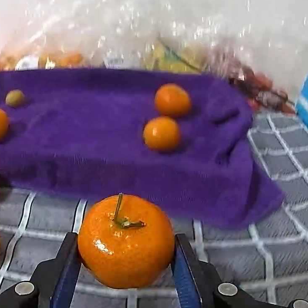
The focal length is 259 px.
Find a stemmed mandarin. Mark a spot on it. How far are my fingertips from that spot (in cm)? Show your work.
Where the fingertips would meet: at (127, 245), depth ≈ 12.9 cm
Stemmed mandarin: at (126, 241), depth ≈ 10.0 cm
Ahead = object depth − fingertip depth = 10.0 − 12.9 = -2.9 cm
Right of the fingertips ≈ -0.1 cm
Down from the fingertips ≈ -1.0 cm
Distance = √(ahead² + right² + down²) = √((-2.9)² + (-0.1)² + (-1.0)²) = 3.1 cm
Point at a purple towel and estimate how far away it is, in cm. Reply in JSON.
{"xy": [80, 141], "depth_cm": 25.3}
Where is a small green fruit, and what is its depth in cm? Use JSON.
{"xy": [15, 97], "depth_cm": 30.8}
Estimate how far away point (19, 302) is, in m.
0.066
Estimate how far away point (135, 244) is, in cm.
9.9
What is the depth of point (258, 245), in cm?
15.5
